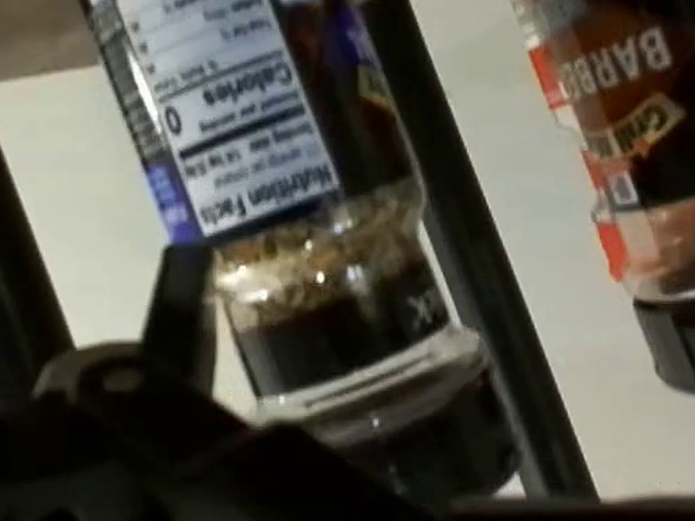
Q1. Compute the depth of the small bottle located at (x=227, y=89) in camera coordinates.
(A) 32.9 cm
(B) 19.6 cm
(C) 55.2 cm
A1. (B)

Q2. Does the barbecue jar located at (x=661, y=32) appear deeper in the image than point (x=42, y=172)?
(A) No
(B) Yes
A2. (A)

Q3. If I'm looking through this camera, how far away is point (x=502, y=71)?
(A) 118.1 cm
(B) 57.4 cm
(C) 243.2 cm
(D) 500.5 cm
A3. (B)

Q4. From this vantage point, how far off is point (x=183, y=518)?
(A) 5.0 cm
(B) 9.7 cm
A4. (B)

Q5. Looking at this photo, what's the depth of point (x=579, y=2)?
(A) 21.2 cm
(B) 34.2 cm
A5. (A)

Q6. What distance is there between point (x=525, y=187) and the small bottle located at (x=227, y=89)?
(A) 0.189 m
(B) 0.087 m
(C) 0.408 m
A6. (C)

